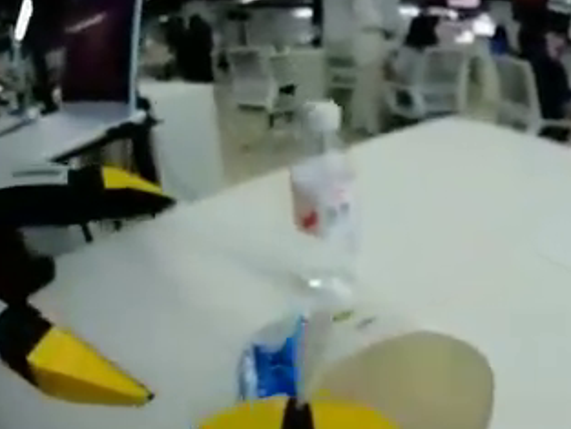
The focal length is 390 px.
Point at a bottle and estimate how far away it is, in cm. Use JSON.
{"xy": [321, 176], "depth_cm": 33.2}
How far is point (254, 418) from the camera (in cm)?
9.2
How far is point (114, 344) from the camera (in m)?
0.33
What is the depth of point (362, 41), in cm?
311.7
